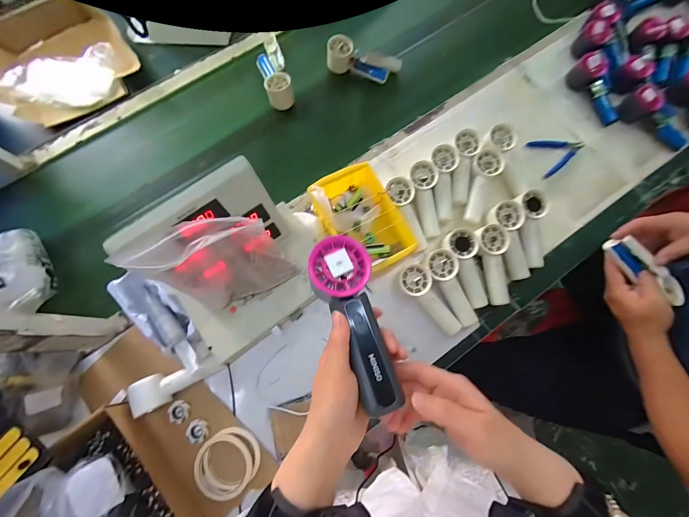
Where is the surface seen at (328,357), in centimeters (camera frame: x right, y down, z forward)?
(-1.4, 8.6, 26.0)

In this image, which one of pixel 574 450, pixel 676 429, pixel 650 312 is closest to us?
pixel 676 429

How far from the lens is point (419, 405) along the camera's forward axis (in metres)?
0.245

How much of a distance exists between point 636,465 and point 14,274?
6.050 feet

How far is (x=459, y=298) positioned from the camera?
0.553 meters

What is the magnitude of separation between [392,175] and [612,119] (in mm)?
489

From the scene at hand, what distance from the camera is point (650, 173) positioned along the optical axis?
0.623m

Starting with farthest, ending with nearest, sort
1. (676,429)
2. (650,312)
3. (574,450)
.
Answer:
(574,450)
(650,312)
(676,429)

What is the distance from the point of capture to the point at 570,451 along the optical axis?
42.05 inches

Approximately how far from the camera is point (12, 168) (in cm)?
63.2

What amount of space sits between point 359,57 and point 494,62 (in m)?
0.332

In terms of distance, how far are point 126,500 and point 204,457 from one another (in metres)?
0.111

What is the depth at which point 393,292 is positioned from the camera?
564 millimetres

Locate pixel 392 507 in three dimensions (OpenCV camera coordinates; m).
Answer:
(0.057, 0.289, 0.349)

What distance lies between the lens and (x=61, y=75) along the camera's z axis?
2.376ft

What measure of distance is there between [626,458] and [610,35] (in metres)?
1.355

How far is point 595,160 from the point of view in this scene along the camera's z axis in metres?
0.641

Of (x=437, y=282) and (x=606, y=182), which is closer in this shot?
(x=437, y=282)

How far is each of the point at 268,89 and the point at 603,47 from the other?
2.500 ft

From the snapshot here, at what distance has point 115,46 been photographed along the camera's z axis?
696 millimetres

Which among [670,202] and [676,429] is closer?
[676,429]

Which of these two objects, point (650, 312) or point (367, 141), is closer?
point (650, 312)

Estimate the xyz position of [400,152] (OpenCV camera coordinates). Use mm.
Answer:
(151, -284, 803)
